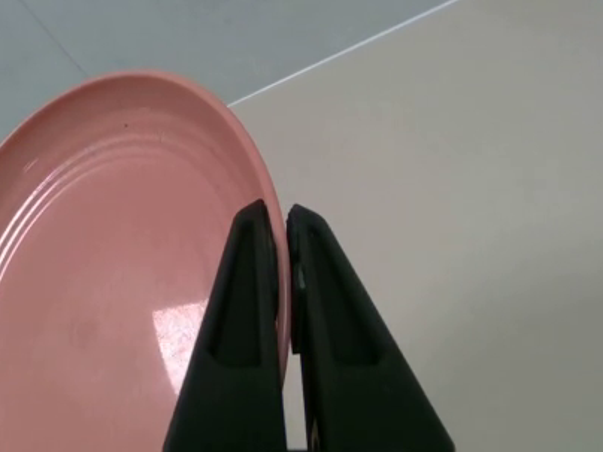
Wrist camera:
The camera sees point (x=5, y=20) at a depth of 661 mm.
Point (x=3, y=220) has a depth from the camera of 175 mm.
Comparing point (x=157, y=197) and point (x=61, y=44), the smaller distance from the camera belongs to point (x=157, y=197).
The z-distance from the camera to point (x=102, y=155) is 167 mm.
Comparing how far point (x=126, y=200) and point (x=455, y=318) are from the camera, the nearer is point (x=126, y=200).
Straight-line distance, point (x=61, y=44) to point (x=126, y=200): 648 mm.
